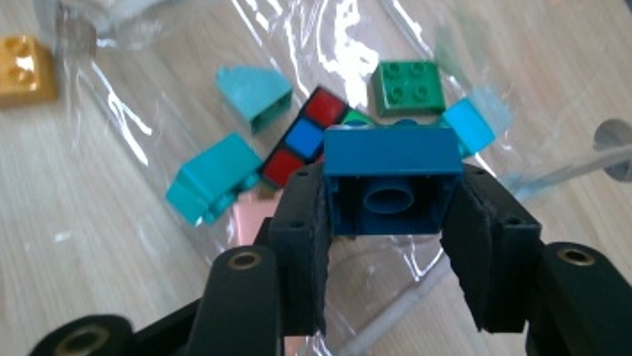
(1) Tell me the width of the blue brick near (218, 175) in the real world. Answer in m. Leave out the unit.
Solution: 0.025
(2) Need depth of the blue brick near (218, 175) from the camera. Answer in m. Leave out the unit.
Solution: 0.159
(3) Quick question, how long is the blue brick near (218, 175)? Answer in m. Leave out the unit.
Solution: 0.040
